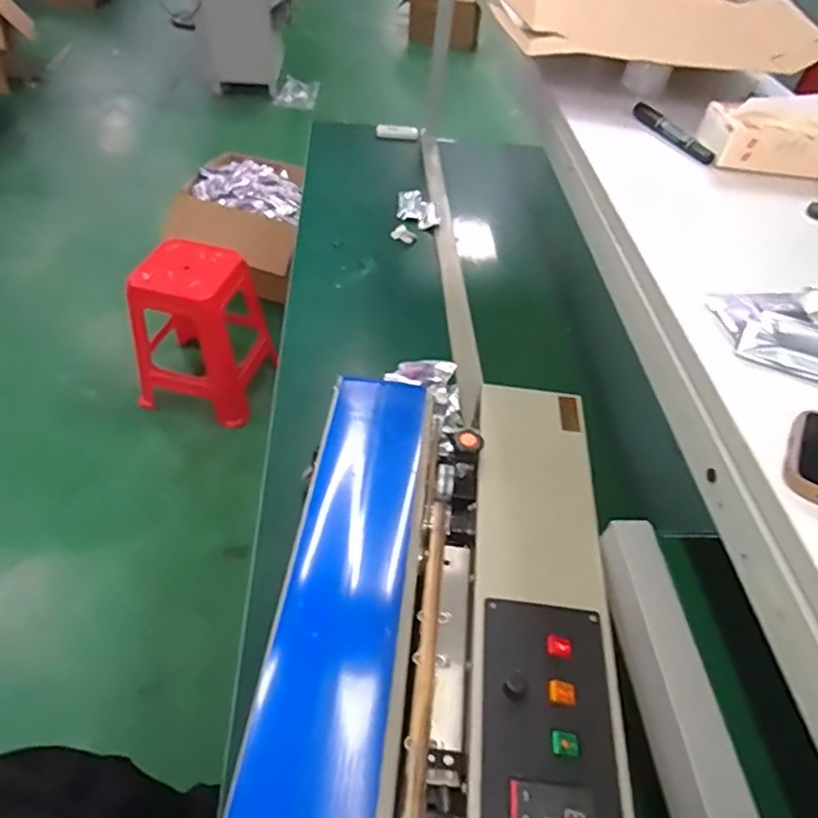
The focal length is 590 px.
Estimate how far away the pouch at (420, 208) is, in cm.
156.4
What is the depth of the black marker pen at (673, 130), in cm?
72.1
